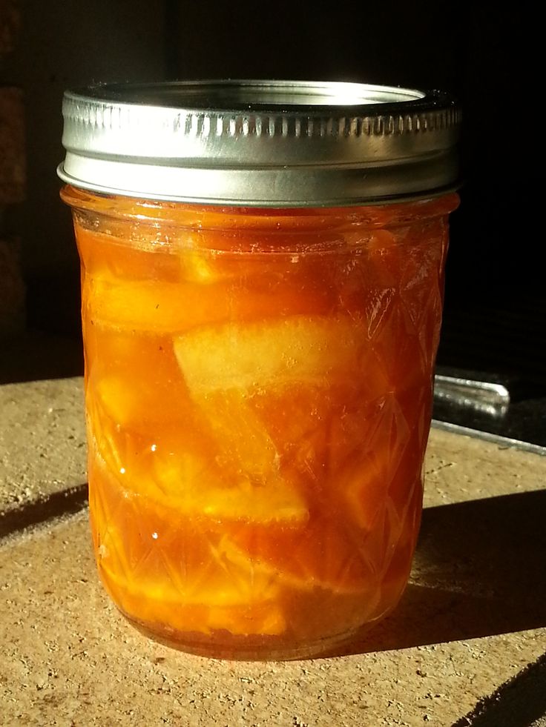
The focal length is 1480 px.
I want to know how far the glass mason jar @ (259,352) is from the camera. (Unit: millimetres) The camera is 266mm from the glass mason jar @ (259,352).
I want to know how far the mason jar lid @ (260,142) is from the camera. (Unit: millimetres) The camera is 253mm from the mason jar lid @ (260,142).
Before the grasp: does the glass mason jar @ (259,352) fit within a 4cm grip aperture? no
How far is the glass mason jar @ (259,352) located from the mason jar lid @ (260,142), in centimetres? Roughly 3.8cm.
